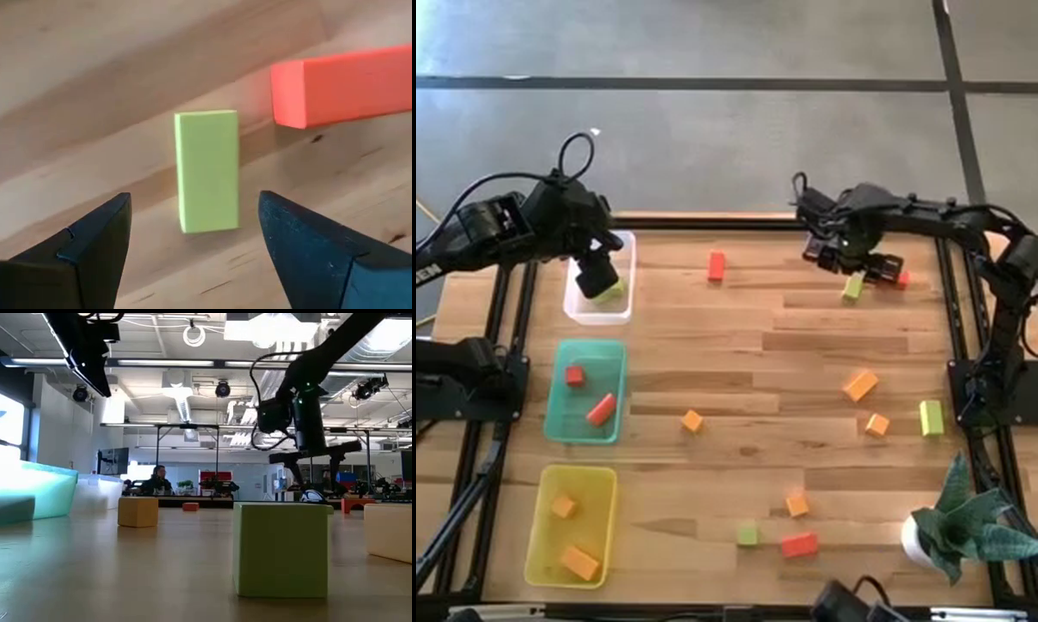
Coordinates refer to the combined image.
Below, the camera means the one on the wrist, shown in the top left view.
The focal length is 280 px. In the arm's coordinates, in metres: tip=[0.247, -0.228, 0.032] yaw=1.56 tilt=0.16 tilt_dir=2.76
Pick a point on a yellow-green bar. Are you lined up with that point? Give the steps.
Yellow-green bar: pixel (207, 170)
Where the gripper would land: (189, 179)
Gap right in the picture: about 0.009 m
Gap up in the picture: about 0.004 m
Picture right, in the arm's axes = (cos(yaw), sin(yaw)) = (cos(1.56), sin(1.56)) = (0.011, 1.000)
Picture up, in the arm's axes = (-sin(yaw), cos(yaw)) = (-1.000, 0.011)
Move = gap right * picture right + gap up * picture up = 0.009 * (0.011, 1.000) + 0.004 * (-1.000, 0.011) = (-0.004, 0.009) m
New position = tip + move = (0.247, -0.228) + (-0.004, 0.009) = (0.243, -0.219) m
Length of the move = sqrt((-0.004)^2 + 0.009^2) = 0.010 m
Lined up (within 0.02 m)? 0.010 < 0.02, so yes
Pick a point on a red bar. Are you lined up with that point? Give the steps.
Red bar: pixel (352, 84)
Where the gripper would land: (189, 179)
Gap right in the picture: about 0.071 m
Gap up in the picture: about 0.046 m
Picture right, in the arm's axes = (cos(yaw), sin(yaw)) = (cos(1.56), sin(1.56)) = (0.011, 1.000)
Picture up, in the arm's axes = (-sin(yaw), cos(yaw)) = (-1.000, 0.011)
Move = gap right * picture right + gap up * picture up = 0.071 * (0.011, 1.000) + 0.046 * (-1.000, 0.011) = (-0.045, 0.072) m
New position = tip + move = (0.247, -0.228) + (-0.045, 0.072) = (0.202, -0.156) m
Length of the move = sqrt((-0.045)^2 + 0.072^2) = 0.085 m
Lined up (within 0.02 m)? 0.085 >= 0.02, so no
